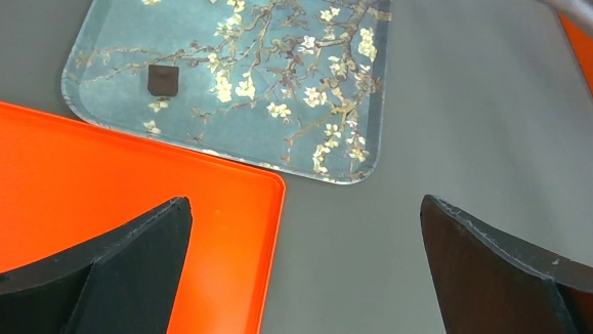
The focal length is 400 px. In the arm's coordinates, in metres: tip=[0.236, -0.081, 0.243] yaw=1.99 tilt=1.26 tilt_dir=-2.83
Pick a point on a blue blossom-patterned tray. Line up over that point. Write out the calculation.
Blue blossom-patterned tray: pixel (308, 10)
Spot straight below the gripper: (230, 267)
Gap right in the picture ≈ 0.069 m
Gap up in the picture ≈ 0.287 m
Picture right, in the arm's axes = (cos(yaw), sin(yaw)) = (cos(1.99), sin(1.99)) = (-0.407, 0.913)
Picture up, in the arm's axes = (-sin(yaw), cos(yaw)) = (-0.913, -0.407)
Move = gap right × picture right + gap up × picture up = 0.069 × (-0.407, 0.913) + 0.287 × (-0.913, -0.407) = (-0.290, -0.054) m
Target = tip + move = (0.236, -0.081) + (-0.290, -0.054) = (-0.054, -0.135) m
Length of the move = √((-0.290)² + (-0.054)²) = 0.295 m
Lined up to begin with (within 0.02 m)? 0.295 ≥ 0.02, so no
